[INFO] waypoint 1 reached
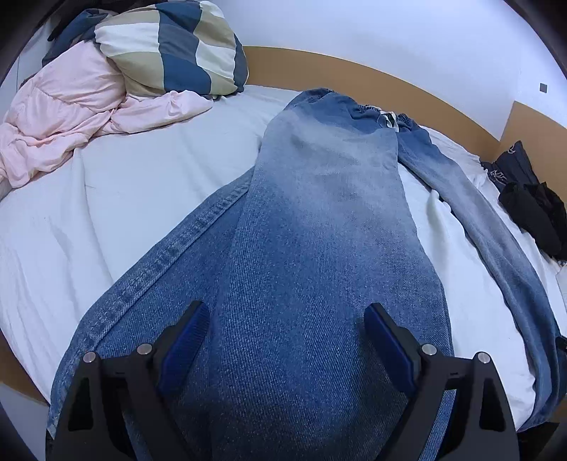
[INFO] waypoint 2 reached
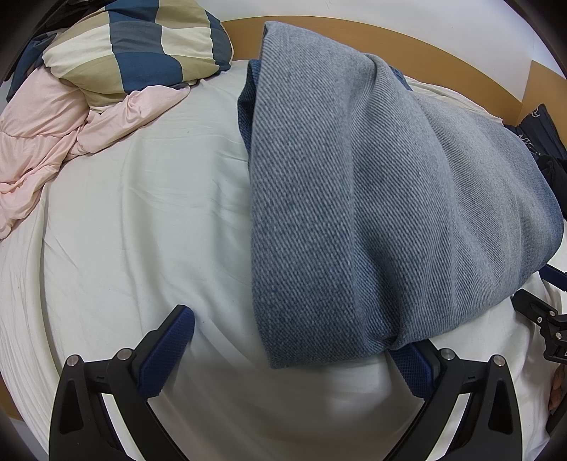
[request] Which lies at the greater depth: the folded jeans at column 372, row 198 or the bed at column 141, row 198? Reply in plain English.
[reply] In terms of distance to the camera, between the folded jeans at column 372, row 198 and the bed at column 141, row 198 the larger belongs to the bed.
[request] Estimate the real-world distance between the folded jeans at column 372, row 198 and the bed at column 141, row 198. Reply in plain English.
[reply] A string stretched from the folded jeans at column 372, row 198 to the bed at column 141, row 198 would measure 7.4 inches.
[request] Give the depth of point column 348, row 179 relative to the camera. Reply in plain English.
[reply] Seen from the camera, point column 348, row 179 lies at a depth of 2.4 inches.
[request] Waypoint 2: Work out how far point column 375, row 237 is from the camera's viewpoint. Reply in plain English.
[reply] The scene depth at point column 375, row 237 is 2.5 inches.
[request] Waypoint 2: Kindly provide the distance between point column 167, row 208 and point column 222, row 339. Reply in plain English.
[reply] Going straight from point column 167, row 208 to point column 222, row 339 covers 4.4 inches.
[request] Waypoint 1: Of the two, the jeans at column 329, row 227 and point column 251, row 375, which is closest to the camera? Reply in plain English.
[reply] Of the jeans at column 329, row 227 and point column 251, row 375, the one in front from the camera's view is point column 251, row 375.
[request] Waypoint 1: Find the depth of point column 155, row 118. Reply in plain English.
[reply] Seen from the camera, point column 155, row 118 lies at a depth of 12.5 inches.
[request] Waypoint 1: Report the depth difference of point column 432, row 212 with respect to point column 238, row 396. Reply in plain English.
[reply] From the camera, point column 432, row 212 is more distant than point column 238, row 396 by 6.3 inches.
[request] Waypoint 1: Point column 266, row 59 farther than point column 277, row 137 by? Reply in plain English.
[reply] Relative to point column 277, row 137, point column 266, row 59 is further back by 18.3 inches.
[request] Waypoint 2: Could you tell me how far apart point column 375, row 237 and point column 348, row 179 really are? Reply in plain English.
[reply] The distance separating point column 375, row 237 and point column 348, row 179 is roughly 0.8 inches.
